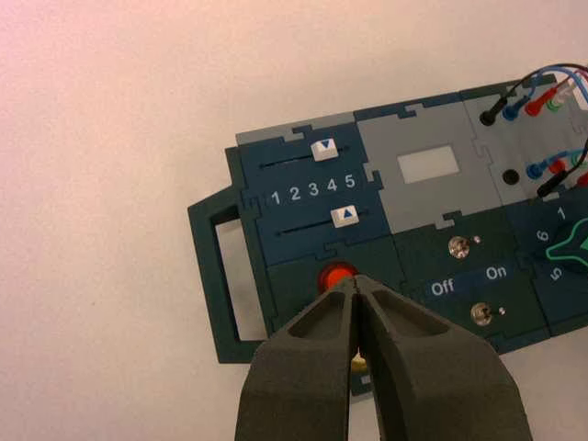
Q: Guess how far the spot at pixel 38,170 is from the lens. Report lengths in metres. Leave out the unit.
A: 0.362
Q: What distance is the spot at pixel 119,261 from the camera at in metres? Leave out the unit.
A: 0.345
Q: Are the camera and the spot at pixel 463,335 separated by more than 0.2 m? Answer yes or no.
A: No
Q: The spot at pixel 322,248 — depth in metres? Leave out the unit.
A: 0.301
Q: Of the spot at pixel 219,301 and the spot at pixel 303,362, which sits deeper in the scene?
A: spot at pixel 219,301
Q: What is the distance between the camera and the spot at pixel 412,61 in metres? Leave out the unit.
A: 0.393
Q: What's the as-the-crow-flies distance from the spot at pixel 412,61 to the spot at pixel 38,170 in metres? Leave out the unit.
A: 0.360
